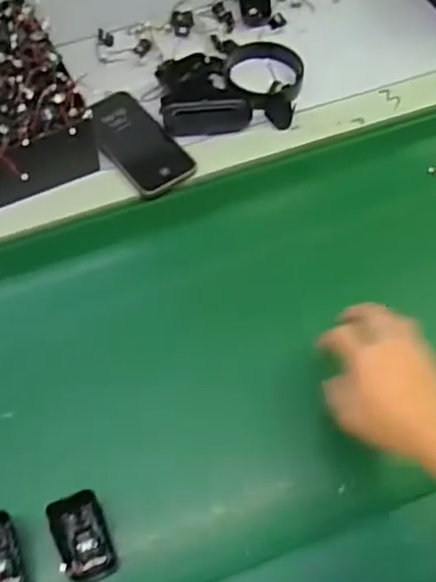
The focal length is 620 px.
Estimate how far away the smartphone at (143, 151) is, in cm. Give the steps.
Opposite edges: (95, 103), (175, 186)
Physical size across the view: about 13.8 cm
Size in the image = sqrt((175 - 95)^2 + (186 - 103)^2) = 115 px
Distance = focal length * physical size / size in the image = 620 * 13.8 / 115 = 74.4 cm
